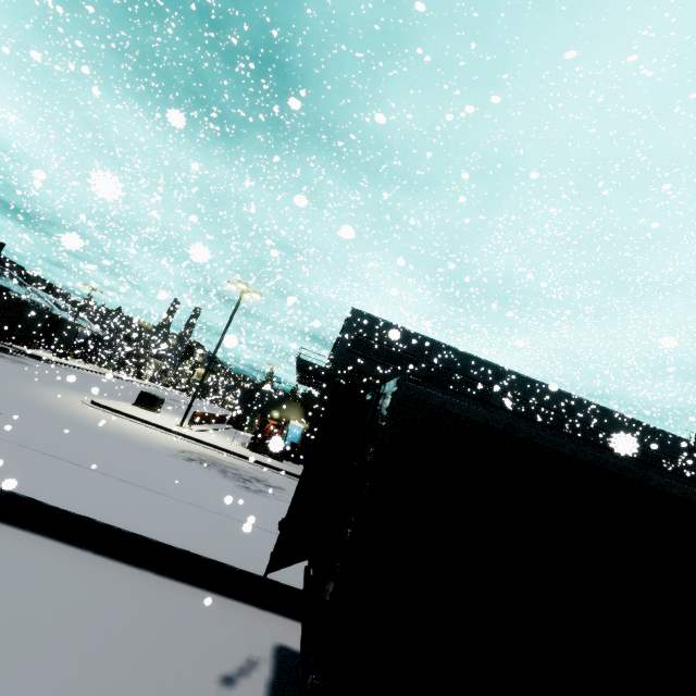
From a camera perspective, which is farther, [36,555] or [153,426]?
[153,426]

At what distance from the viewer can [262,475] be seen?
17.2m

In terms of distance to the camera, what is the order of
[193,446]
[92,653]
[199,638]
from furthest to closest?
[193,446] > [199,638] > [92,653]

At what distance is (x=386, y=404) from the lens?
157 inches

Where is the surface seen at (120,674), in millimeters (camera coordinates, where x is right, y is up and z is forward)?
(-2470, -3543, 3773)

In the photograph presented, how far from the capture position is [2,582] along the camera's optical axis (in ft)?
14.6

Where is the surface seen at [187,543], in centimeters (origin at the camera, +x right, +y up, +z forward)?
(-292, -356, 634)

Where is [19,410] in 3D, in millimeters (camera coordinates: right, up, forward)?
(-11794, -2242, 12477)

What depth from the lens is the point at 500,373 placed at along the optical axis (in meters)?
35.2

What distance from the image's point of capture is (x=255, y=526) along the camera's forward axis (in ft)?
28.0

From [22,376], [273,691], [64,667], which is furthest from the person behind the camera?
[22,376]

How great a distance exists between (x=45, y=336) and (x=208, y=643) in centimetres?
4065

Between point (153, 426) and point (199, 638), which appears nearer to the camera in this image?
point (199, 638)

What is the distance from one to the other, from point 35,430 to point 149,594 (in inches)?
345

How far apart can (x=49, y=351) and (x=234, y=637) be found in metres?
65.0

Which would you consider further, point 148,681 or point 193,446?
point 193,446

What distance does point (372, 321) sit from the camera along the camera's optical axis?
3459cm

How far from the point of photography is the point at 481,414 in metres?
3.56

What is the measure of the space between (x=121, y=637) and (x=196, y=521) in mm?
3305

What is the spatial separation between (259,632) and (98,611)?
2270mm

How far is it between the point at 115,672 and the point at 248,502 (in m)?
7.90

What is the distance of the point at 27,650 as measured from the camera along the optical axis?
3660mm

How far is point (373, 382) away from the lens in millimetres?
33156
